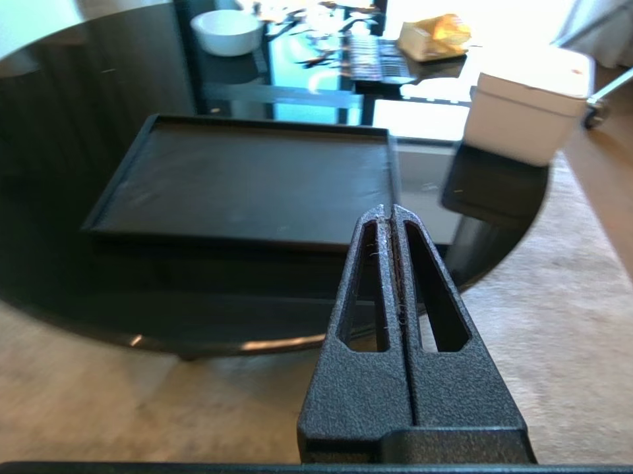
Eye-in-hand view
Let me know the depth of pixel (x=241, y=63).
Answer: Roughly 80.3 centimetres
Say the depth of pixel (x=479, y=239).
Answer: Roughly 50.3 centimetres
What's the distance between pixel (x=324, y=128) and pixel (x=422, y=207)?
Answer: Roughly 19.6 centimetres
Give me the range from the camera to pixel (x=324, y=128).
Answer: Roughly 63.6 centimetres
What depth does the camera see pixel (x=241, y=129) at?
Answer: Roughly 63.9 centimetres
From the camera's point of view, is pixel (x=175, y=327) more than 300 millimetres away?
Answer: Yes
